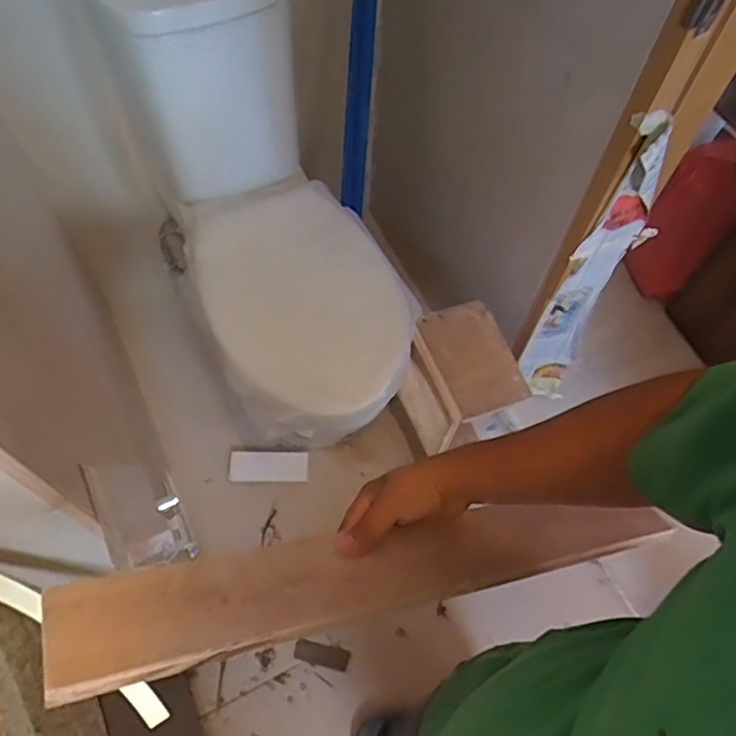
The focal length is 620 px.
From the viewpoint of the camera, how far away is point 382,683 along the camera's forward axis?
1.285 meters

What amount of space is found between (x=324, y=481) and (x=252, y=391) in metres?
0.405

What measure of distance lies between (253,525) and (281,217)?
27.03 inches

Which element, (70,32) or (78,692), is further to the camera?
(70,32)

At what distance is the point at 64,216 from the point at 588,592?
57.08 inches

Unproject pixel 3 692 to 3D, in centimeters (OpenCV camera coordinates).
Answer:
(-28.7, 25.5, 48.6)

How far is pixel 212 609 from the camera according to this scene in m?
0.466

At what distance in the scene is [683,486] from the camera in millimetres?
313

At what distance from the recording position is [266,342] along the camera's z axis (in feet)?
3.794

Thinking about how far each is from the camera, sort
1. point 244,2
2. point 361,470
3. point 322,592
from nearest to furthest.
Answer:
point 322,592 → point 244,2 → point 361,470

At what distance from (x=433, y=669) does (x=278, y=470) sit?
548 millimetres

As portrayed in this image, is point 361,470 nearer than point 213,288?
No

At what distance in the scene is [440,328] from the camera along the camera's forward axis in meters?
1.201

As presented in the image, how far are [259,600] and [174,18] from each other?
102.8 centimetres

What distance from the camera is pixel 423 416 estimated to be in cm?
129.7

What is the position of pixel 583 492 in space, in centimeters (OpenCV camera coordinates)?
(17.3, 10.0, 49.4)

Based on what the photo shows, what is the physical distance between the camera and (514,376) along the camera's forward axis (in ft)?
3.799

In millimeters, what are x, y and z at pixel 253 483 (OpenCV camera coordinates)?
(-269, 271, 1446)

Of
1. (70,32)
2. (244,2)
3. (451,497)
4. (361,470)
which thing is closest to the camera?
(451,497)

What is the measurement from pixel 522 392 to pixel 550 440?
2.181 ft

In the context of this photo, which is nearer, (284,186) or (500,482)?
(500,482)

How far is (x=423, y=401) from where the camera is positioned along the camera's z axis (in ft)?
4.139

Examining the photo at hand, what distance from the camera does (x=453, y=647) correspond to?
1303 millimetres
